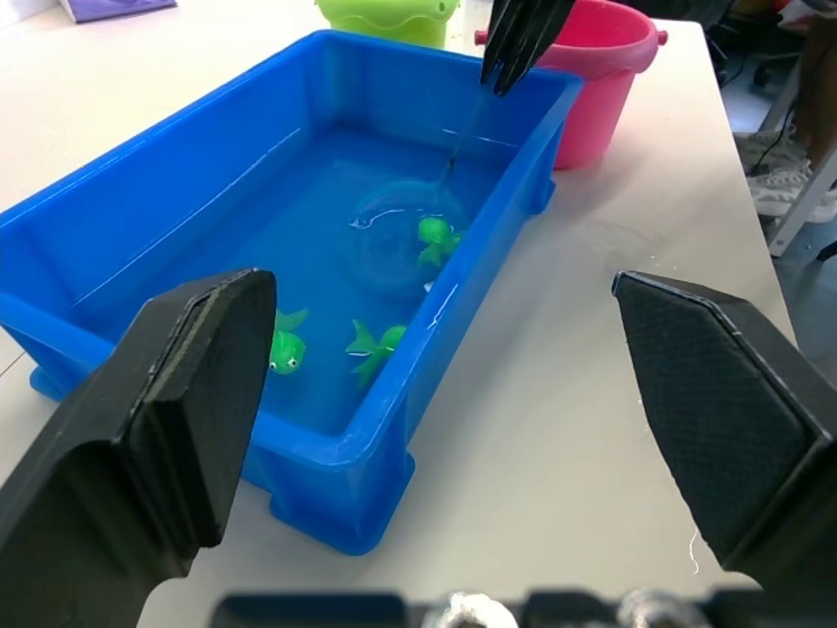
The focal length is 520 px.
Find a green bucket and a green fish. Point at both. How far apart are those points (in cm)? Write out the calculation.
Green bucket: pixel (416, 22), depth ≈ 36.8 cm
Green fish: pixel (285, 349), depth ≈ 22.6 cm
Offset in the image plane ≈ 23.4 cm
Depth offset = 36.8 − 22.6 = 14.2 cm
Total distance = √(offset in the image plane² + depth offset²) = √(23.4² + 14.2²) = 27.4 cm
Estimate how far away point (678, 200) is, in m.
0.349
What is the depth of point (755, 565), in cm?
6.4
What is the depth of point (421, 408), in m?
0.215
